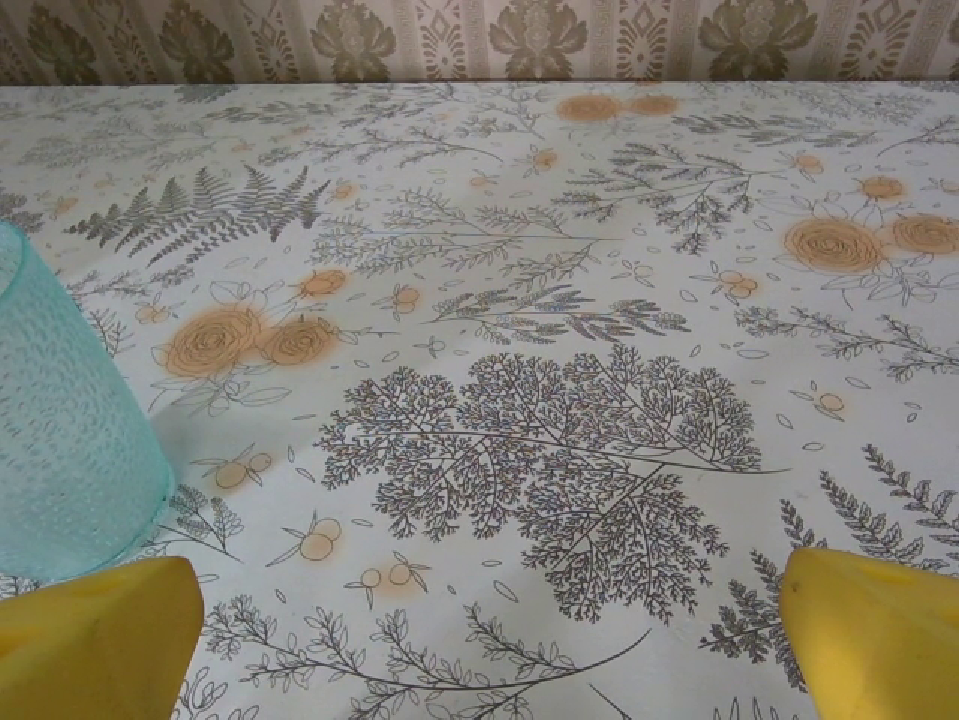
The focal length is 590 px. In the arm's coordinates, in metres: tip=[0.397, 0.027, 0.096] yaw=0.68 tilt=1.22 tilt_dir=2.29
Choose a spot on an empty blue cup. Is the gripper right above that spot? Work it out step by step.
Empty blue cup: at (60, 420)
Where the gripper would land: (522, 716)
Offset right in the image ≈ -0.113 m
Offset up in the image ≈ 0.056 m
Image right, in the arm's axes = (cos(yaw), sin(yaw)) = (cos(0.68), sin(0.68)) = (0.778, 0.629)
Image up, in the arm's axes = (-sin(yaw), cos(yaw)) = (-0.629, 0.778)
Move = offset right × image right + offset up × image up = -0.113 × (0.778, 0.629) + 0.056 × (-0.629, 0.778) = (-0.123, -0.028) m
Goal = tip + move = (0.397, 0.027) + (-0.123, -0.028) = (0.274, -0.001) m
Distance to move = √((-0.123)² + (-0.028)²) = 0.126 m
Lined up (within 0.02 m)? 0.126 ≥ 0.02, so no
